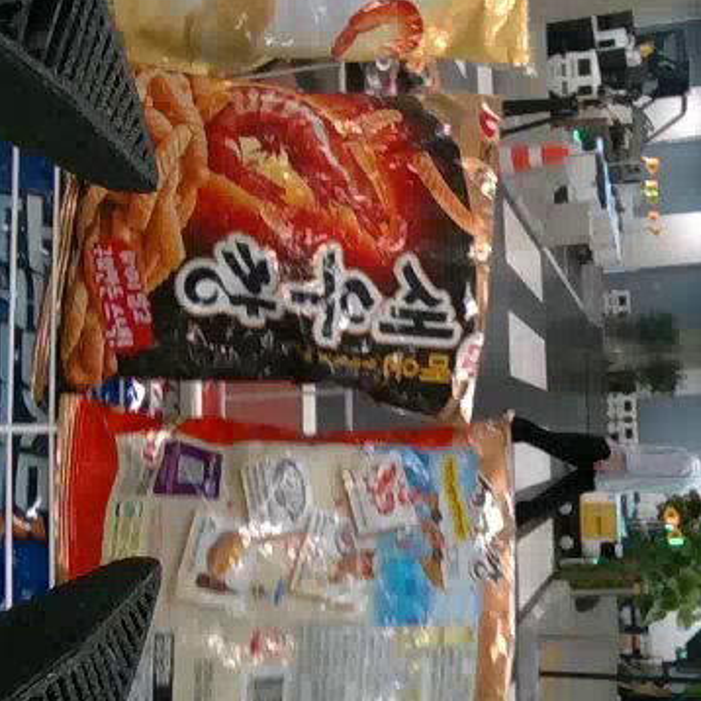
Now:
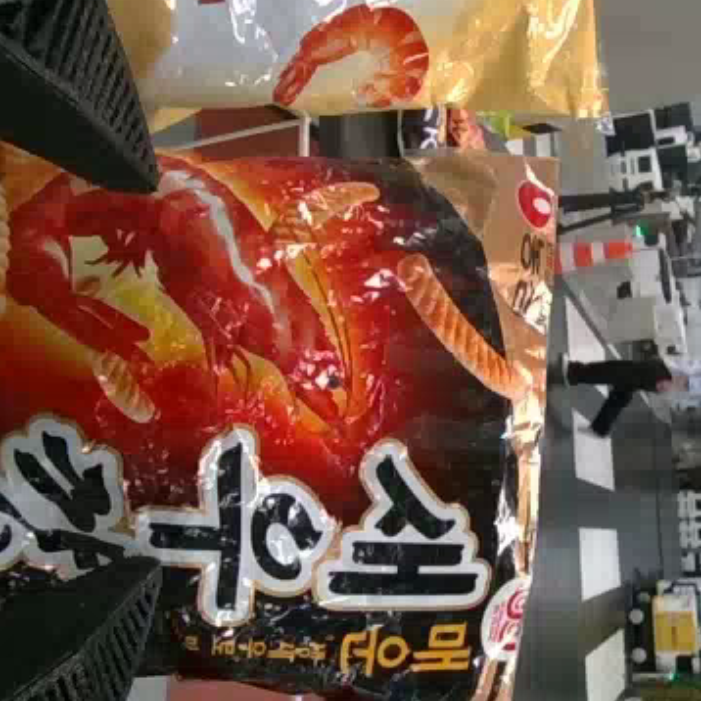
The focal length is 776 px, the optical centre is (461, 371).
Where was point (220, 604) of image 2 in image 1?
[324, 335]
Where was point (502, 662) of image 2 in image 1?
[466, 381]
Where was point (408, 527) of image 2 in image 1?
[418, 300]
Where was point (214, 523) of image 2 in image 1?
[321, 292]
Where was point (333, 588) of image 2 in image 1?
[381, 330]
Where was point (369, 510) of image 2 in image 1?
[398, 290]
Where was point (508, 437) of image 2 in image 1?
[471, 256]
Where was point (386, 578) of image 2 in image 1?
[408, 327]
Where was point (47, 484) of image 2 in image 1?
[238, 269]
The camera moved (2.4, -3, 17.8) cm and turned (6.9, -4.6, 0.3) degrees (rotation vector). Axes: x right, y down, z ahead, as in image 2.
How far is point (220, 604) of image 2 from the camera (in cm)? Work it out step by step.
In image 1: (324, 335)
Lens distortion: small
Without the rotation = (324, 335) rotated by (-6.9, 4.6, -0.3) degrees = (387, 429)
Disparity in y = 429 - 604 = -175 px
Pixels from centre = 429 - 371 = 58 px
Depth = (focal length * move down - pixels from centre * move ahead) / disparity = (776 * (-3) - 58 * 17.8) / (-175) = (-2328 - 1032.4) / (-175) = -3360.4 / (-175) = 19.2 cm
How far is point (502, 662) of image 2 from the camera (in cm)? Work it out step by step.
In image 1: (466, 381)
Lens distortion: small
Without the rotation = (466, 381) rotated by (-6.9, 4.6, -0.3) degrees = (529, 475)
Disparity in y = 475 - 662 = -187 px
Pixels from centre = 475 - 371 = 104 px
Depth = (focal length * move down - pixels from centre * move ahead) / disparity = (776 * (-3) - 104 * 17.8) / (-187) = (-2328 - 1851.2) / (-187) = -4179.2 / (-187) = 22.3 cm
